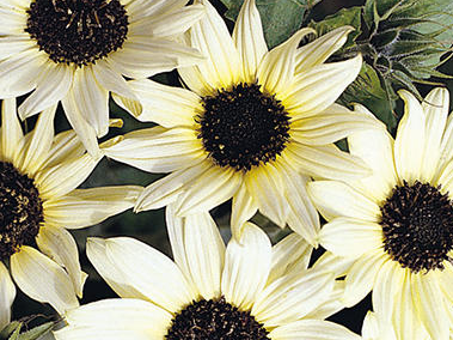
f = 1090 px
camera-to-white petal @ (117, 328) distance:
371 millimetres
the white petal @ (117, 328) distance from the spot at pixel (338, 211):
85 millimetres
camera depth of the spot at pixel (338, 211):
367 millimetres
